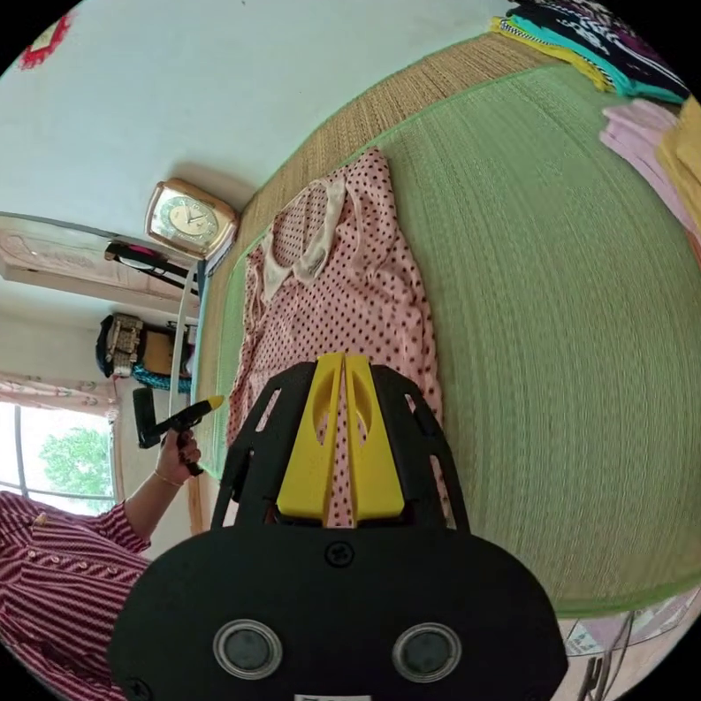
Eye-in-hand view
Comparing the point at (242, 198) with the point at (511, 433), the nearer to the camera is the point at (511, 433).
The camera is separated from the point at (316, 195) by 52 centimeters.
From the camera's viewpoint, the farther of the point at (550, 415) and the point at (350, 263) is the point at (350, 263).
The point at (466, 383) is at a depth of 25 centimeters.
The camera is separated from the point at (490, 319) by 24 centimeters.
